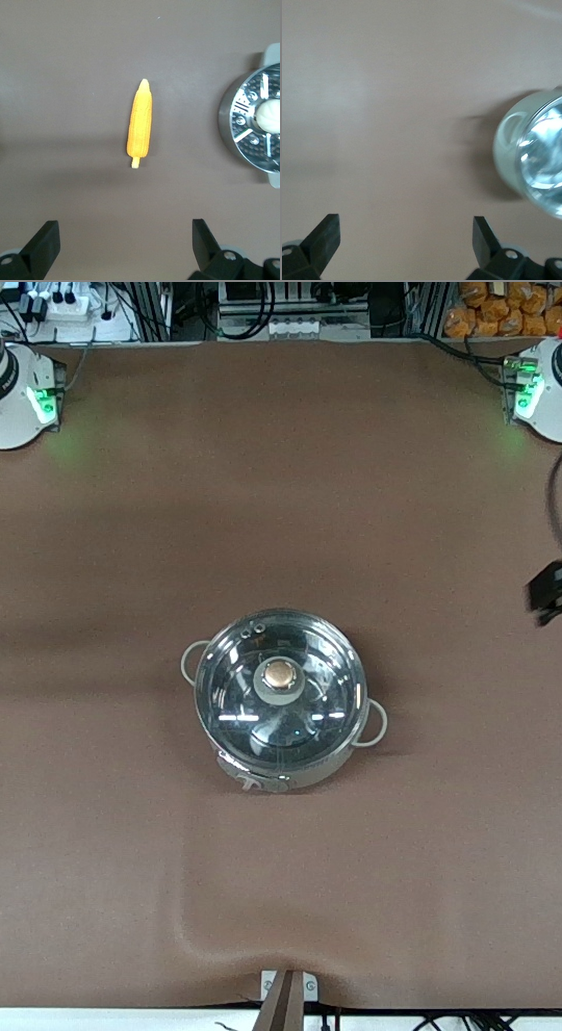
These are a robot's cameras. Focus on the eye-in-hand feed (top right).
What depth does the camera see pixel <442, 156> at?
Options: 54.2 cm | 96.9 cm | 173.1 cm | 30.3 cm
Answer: 54.2 cm
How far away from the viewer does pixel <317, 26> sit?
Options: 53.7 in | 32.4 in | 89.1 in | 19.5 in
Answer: 19.5 in
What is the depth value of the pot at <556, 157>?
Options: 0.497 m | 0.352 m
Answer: 0.497 m
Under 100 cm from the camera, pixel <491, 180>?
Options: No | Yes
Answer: Yes
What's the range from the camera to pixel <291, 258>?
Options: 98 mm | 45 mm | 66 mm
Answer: 98 mm
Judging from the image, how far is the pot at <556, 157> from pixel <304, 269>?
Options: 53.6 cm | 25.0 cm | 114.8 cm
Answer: 53.6 cm
